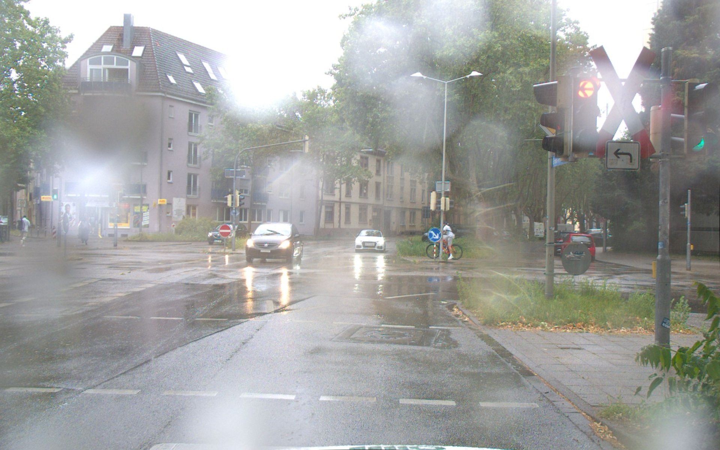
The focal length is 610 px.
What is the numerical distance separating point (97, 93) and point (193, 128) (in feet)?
27.9

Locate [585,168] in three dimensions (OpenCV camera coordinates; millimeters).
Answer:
(2611, -597, 7180)

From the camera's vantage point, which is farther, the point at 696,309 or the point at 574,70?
the point at 696,309

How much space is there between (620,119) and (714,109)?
98 cm

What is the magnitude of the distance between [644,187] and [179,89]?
3920cm

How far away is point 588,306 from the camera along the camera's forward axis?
34.2 ft

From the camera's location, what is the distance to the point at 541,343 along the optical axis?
784 centimetres

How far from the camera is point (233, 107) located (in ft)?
182

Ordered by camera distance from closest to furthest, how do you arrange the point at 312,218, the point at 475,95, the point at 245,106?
the point at 475,95 < the point at 245,106 < the point at 312,218

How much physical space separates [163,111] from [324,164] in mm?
18061

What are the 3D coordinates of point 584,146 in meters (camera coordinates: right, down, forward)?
(2.56, -0.83, 7.07)

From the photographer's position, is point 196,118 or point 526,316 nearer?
point 526,316

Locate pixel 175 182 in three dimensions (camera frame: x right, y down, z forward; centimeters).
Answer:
(-1702, -336, 5415)

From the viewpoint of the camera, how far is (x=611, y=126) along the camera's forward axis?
7.00m

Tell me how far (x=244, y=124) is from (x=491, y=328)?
47.4 m

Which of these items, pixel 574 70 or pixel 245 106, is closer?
pixel 574 70

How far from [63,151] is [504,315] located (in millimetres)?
34916

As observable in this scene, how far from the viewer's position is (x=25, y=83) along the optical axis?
36131 millimetres

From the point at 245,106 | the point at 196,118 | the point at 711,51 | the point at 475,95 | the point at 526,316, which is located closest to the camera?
the point at 711,51

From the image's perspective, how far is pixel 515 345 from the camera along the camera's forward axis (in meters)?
7.77

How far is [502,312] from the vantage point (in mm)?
9796

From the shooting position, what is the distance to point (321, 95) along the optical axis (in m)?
63.8

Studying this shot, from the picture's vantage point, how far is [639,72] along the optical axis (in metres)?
7.02
